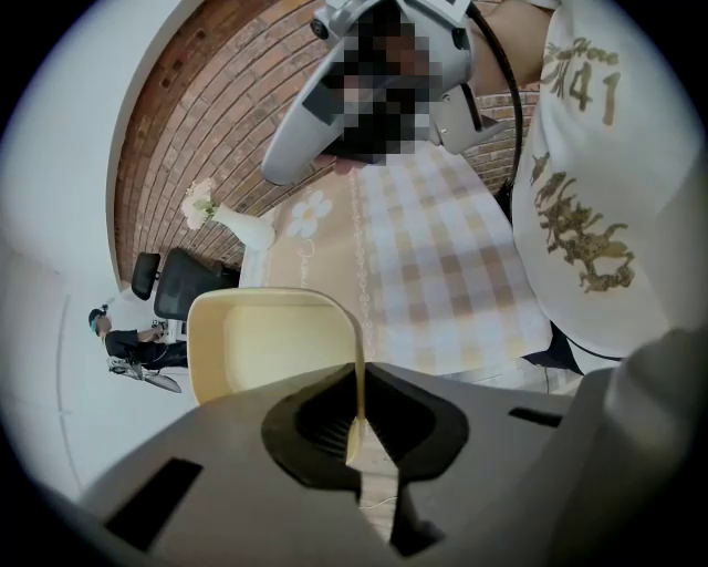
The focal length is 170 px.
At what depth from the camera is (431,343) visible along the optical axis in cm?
24.3

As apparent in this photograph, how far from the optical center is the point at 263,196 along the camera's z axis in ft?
2.282

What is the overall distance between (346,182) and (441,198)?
0.279 m

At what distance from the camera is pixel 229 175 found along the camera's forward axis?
548mm

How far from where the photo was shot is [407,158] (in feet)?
1.225

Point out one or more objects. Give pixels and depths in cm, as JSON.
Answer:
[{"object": "container", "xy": [264, 343], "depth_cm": 14.1}]

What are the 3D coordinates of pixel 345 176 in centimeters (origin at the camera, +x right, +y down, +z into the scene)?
(-3.1, -32.4, 45.9)

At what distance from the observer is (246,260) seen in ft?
1.918

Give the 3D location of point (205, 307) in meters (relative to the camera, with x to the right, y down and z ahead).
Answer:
(-0.150, 0.024, 0.133)

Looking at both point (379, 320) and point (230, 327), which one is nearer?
point (230, 327)

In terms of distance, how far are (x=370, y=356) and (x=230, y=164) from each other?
847mm

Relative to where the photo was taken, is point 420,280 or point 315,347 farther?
point 420,280

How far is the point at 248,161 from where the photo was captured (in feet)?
1.700

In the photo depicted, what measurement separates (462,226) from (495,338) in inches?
7.84

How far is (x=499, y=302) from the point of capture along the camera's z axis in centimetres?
21.1

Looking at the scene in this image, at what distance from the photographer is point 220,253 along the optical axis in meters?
1.015

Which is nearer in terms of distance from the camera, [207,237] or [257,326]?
[257,326]

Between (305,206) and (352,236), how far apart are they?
242mm
